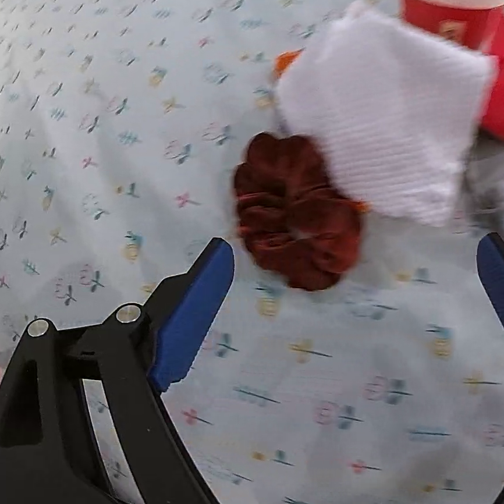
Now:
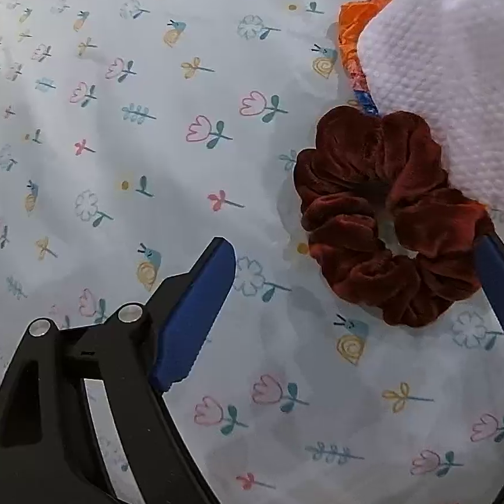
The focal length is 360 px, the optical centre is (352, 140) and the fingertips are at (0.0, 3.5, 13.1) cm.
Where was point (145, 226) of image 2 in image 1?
[132, 219]
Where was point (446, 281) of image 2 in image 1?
[328, 257]
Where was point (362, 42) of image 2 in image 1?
[280, 85]
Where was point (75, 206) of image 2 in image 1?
[82, 205]
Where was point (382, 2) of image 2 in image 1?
[299, 53]
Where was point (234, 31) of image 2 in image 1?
[201, 76]
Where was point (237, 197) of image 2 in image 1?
[197, 197]
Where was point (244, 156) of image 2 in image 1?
[203, 169]
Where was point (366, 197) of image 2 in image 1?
[278, 195]
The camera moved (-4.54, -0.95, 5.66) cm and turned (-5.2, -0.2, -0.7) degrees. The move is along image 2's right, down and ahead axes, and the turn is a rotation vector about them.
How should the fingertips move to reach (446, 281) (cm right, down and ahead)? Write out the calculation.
In image 1: (328, 257)
Lens distortion: significant, but it mostly cancels in the depth
Corrected for the turn = (328, 257) rotated by (5.2, 0.2, 0.7) degrees = (329, 222)
Disparity in x = 329 - 446 = -117 px
Pixels from centre = 329 - 352 = -23 px
Depth = (focal length * move right - pixels from centre * move ahead) / disparity = (360 * (-4.54) - (-23) * 5.66) / (-117) = (-1634.4 - (-130.18)) / (-117) = -1504.22 / (-117) = 12.9 cm
Right of the camera ~ 3.6 cm
Down from the camera ~ 5.5 cm
From the fingertips = (right, down, depth) - fingertips = (3.6, 5.5, 12.9) - (0.0, 3.5, 13.1) = (3.6, 2.0, -0.2) cm
Between the fingers? no
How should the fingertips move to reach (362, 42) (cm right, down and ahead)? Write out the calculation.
In image 1: (280, 85)
Lens distortion: small
Corrected for the turn = (280, 85) rotated by (5.2, 0.2, 0.7) degrees = (281, 50)
Disparity in x = 281 - 362 = -81 px
Pixels from centre = 281 - 352 = -71 px
Depth = (focal length * move right - pixels from centre * move ahead) / disparity = (360 * (-4.54) - (-71) * 5.66) / (-81) = (-1634.4 - (-401.86)) / (-81) = -1232.54 / (-81) = 15.2 cm
Right of the camera = (x - centre x) * depth / focal length = (362 - 352) * 15.2 / 360 = 0.4 cm
Down from the camera = (y - centre y) * depth / focal length = (42 - 140) * 15.2 / 360 = -4.1 cm
From the fingertips = (right, down, depth) - fingertips = (0.4, -4.1, 15.2) - (0.0, 3.5, 13.1) = (0.4, -7.6, 2.1) cm
Between the fingers? no
